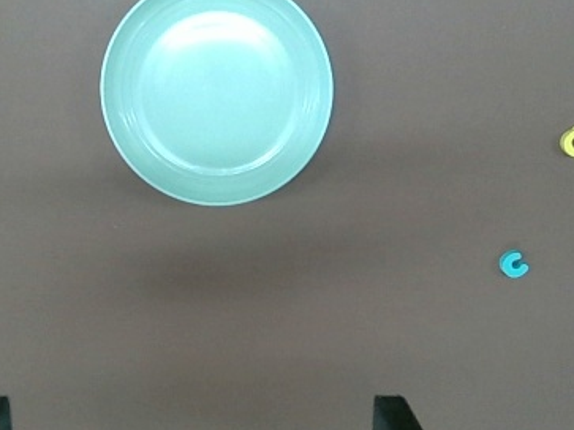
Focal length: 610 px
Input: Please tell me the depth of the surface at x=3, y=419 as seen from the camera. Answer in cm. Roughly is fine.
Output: About 15 cm
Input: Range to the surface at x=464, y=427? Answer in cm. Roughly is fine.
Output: About 65 cm
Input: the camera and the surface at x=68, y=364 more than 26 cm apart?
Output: Yep
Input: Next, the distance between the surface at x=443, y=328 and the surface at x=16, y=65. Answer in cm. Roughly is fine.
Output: About 47 cm
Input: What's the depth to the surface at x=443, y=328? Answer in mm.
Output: About 615 mm
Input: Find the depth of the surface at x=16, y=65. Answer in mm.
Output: About 516 mm
